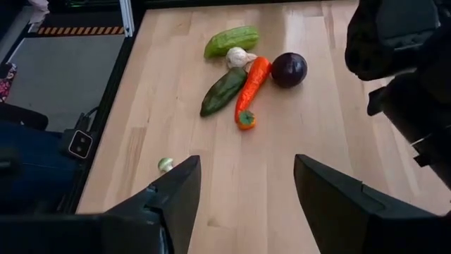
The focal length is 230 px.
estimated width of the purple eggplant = 67 millimeters
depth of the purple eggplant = 434 millimeters
